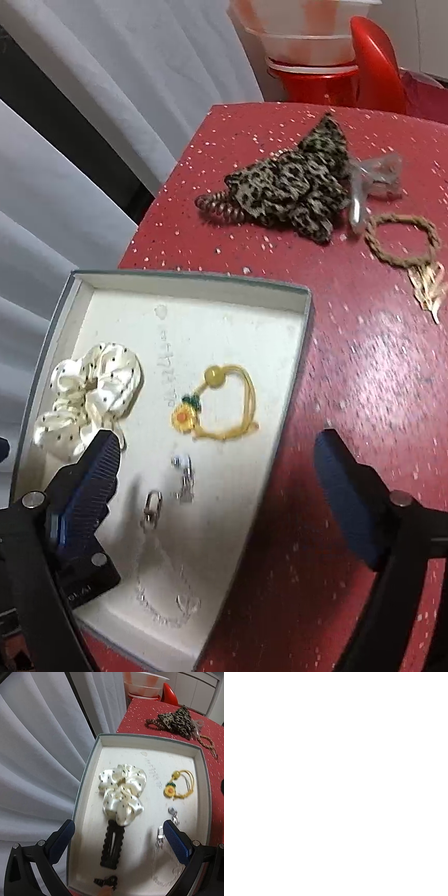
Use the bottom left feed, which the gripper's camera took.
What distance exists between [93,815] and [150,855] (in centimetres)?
11.6

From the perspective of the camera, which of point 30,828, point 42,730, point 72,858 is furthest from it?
point 30,828

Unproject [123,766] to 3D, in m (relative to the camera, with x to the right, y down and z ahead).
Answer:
(0.019, -0.029, 0.170)

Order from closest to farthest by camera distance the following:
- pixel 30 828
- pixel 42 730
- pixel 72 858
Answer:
1. pixel 72 858
2. pixel 42 730
3. pixel 30 828

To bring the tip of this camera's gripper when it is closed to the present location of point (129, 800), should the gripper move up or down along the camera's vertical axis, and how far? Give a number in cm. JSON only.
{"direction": "up", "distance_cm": 2.0}

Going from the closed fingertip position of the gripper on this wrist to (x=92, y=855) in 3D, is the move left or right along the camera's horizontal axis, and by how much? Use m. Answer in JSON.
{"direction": "left", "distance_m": 0.042}

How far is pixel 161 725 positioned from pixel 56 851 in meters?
0.30

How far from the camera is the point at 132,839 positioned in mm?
146

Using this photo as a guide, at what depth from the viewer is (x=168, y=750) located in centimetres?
18.5

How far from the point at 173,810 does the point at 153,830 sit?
46mm

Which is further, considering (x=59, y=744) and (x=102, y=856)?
(x=59, y=744)

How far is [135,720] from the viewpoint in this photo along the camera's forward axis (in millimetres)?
249

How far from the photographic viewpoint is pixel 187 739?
19.9 cm

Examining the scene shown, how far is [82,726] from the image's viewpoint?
341 mm

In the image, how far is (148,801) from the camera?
163 mm

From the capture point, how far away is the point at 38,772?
235 millimetres

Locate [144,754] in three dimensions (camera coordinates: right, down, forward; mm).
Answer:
(64, -59, 196)

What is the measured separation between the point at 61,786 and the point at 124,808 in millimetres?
284

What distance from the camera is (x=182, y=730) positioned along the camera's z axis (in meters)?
0.19

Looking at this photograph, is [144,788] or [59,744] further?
[59,744]

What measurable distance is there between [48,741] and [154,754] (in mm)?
268

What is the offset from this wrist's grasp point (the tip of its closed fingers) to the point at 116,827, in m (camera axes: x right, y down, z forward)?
(-0.001, 0.024, 0.024)

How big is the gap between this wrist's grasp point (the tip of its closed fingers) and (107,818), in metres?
0.04

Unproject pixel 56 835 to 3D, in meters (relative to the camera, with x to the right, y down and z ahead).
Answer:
(-0.048, 0.043, 0.073)

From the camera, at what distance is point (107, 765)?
203mm

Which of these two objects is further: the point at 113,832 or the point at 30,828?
the point at 30,828

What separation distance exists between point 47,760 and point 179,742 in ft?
0.98
